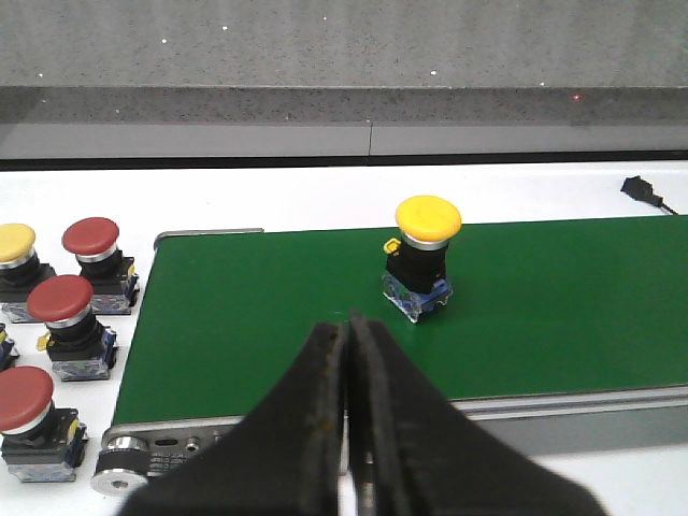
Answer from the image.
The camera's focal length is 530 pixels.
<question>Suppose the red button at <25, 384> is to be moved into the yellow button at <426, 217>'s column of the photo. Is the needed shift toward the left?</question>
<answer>no</answer>
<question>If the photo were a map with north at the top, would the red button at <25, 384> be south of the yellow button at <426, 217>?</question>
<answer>yes</answer>
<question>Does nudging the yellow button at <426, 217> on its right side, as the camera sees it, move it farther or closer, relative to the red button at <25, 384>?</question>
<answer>closer</answer>
